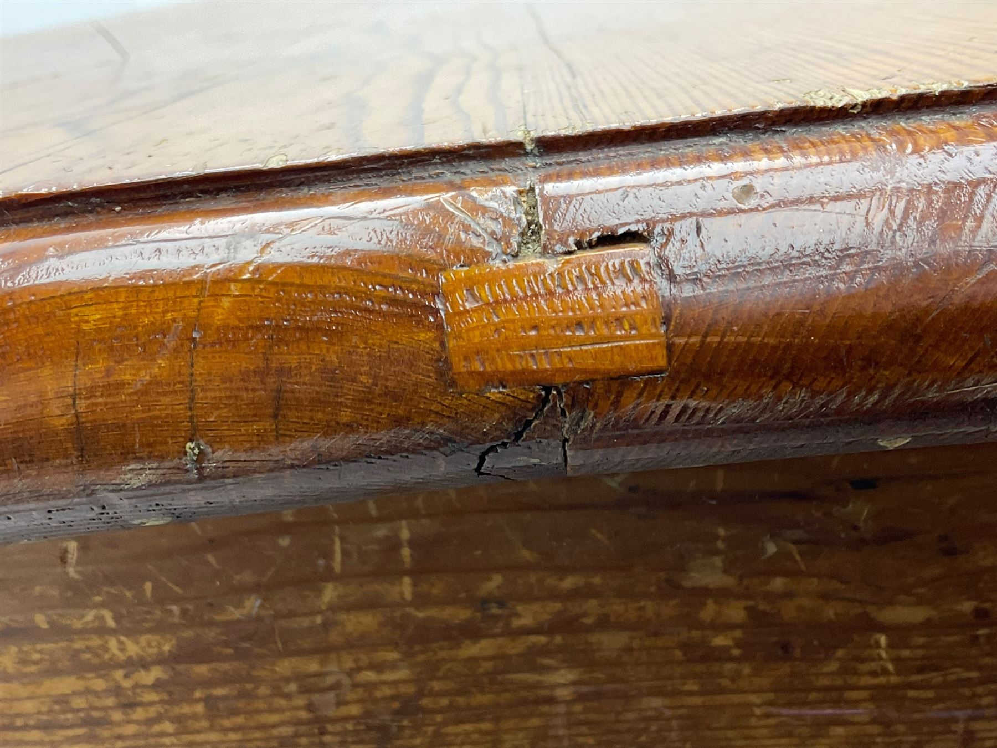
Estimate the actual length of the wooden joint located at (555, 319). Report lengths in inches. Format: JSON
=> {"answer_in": 1}
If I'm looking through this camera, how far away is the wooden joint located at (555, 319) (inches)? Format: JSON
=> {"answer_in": 4}
